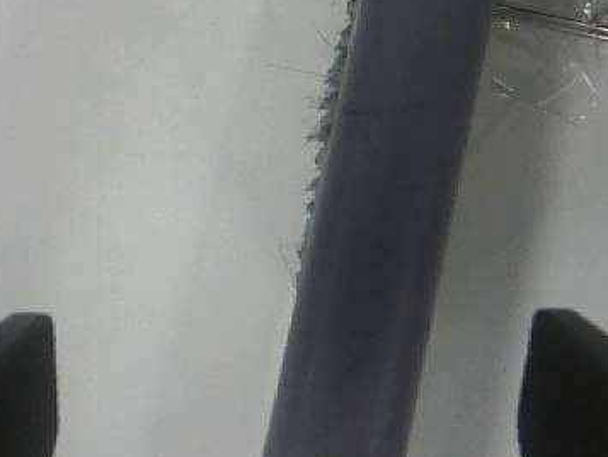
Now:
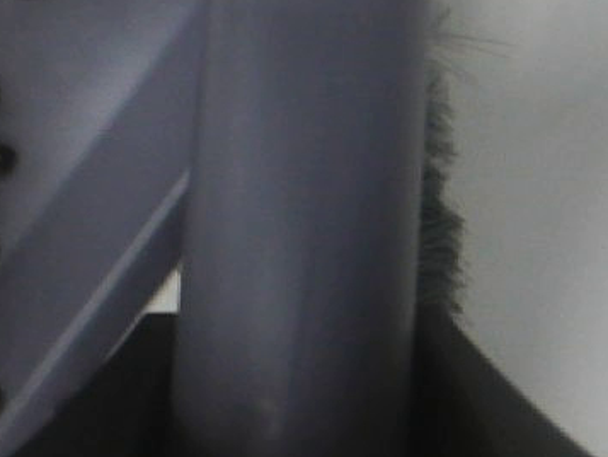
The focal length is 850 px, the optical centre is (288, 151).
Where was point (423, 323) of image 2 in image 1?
on the gripper
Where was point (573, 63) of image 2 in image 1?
out of view
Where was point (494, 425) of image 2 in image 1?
on the gripper
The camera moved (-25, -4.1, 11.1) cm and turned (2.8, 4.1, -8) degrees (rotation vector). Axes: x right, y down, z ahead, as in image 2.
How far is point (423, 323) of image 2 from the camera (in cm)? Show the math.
Same point in image 1: it moves with the camera, so can't triangulate
Depth: about 11.1 cm
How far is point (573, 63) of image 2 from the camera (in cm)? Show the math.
Same point in image 1: out of view, so can't triangulate
Depth: about 17.2 cm
